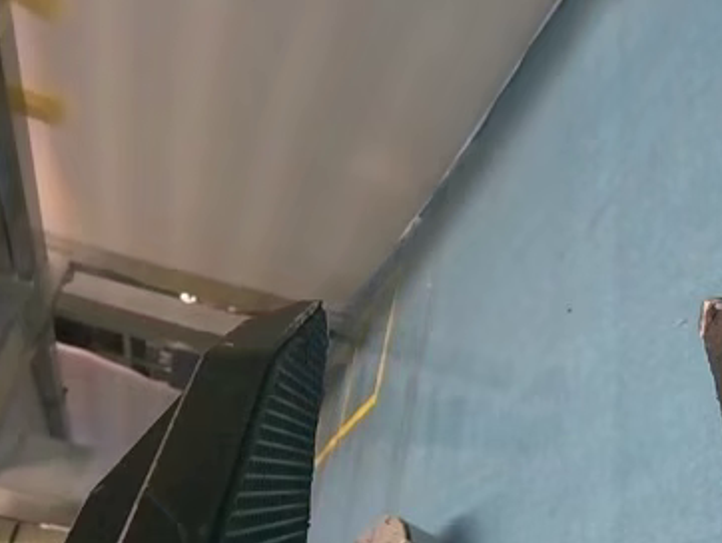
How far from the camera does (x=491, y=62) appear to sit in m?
0.63

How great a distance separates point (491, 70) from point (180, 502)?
61.3 centimetres

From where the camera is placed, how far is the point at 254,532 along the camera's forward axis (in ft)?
0.23

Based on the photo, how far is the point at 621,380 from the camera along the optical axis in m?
0.30

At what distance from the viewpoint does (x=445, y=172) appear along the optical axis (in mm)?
765

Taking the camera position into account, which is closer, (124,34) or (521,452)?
(521,452)

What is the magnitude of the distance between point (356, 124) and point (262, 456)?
684 millimetres

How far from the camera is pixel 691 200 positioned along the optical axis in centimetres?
28.4

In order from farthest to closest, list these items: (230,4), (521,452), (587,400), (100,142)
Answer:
1. (100,142)
2. (230,4)
3. (521,452)
4. (587,400)

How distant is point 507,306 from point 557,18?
0.21 metres

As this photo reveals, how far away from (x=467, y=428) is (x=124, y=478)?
0.41m

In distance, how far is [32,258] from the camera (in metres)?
1.01

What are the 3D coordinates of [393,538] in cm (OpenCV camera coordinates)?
(1.7, 13.3, 39.9)

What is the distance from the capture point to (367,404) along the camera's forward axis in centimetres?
77.5

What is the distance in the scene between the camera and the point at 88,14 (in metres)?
0.69

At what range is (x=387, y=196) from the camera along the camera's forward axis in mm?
822

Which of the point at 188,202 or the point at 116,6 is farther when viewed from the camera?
the point at 188,202

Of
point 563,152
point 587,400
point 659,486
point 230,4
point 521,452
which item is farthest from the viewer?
point 230,4

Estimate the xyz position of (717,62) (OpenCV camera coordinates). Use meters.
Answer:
(0.139, -0.081, 0.293)

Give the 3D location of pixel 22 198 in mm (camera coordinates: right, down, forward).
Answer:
(-374, -82, 901)

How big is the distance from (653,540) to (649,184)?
0.481 ft

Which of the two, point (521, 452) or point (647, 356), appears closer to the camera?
point (647, 356)

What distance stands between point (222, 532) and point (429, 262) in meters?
0.63
